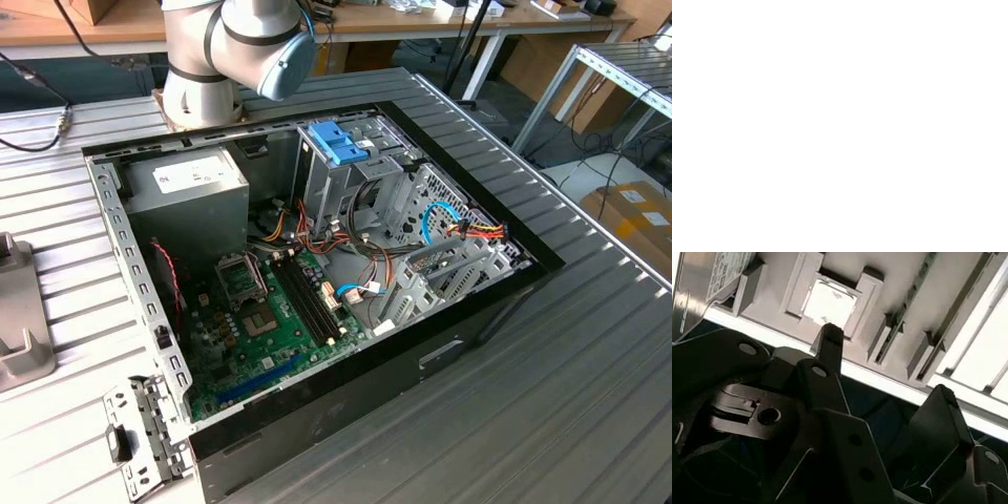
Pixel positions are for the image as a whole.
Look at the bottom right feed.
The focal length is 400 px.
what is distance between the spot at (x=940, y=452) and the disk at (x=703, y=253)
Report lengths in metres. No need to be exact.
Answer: I get 0.14 m.
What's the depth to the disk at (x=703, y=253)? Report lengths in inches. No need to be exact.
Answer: I'd say 8 in.
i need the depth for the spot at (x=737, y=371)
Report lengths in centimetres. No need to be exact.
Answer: Close to 10 cm.
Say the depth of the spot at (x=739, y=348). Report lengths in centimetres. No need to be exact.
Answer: The spot at (x=739, y=348) sits about 11 cm away.
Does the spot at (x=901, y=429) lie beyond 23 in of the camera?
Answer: Yes
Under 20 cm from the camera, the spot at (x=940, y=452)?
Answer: Yes
